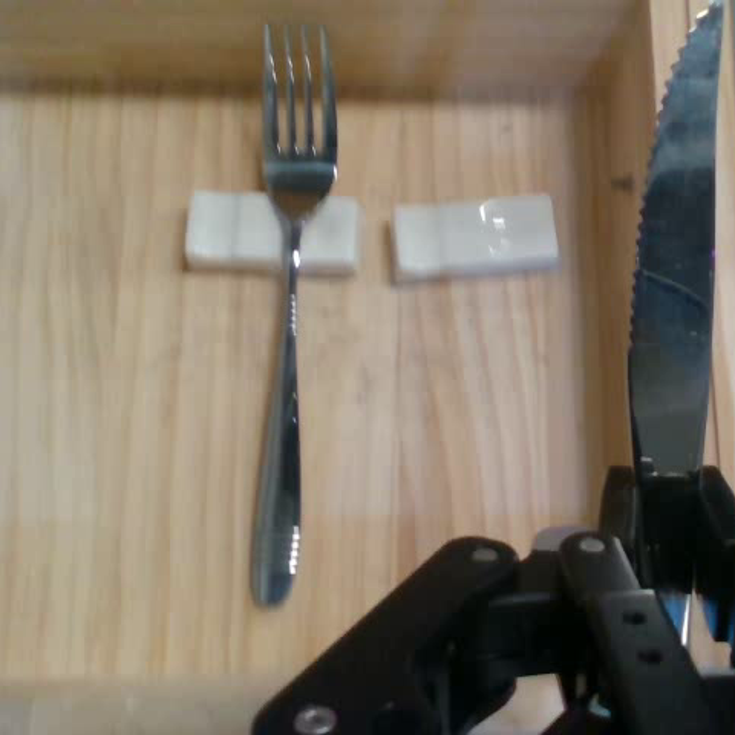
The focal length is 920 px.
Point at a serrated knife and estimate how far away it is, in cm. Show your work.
Position in the image: (676, 293)
Edge pixels: (640, 234), (713, 237)
Size in the image = sqrt((713 - 640)^2 + (237 - 234)^2) = 73 px
Physical size: about 1.4 cm
Depth = focal length * physical size / size in the image = 920 * 1.4 / 73 = 17.6 cm
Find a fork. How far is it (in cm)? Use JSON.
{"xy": [291, 322], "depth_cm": 41.2}
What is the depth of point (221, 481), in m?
0.400
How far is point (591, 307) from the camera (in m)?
0.430
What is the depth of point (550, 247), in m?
0.422
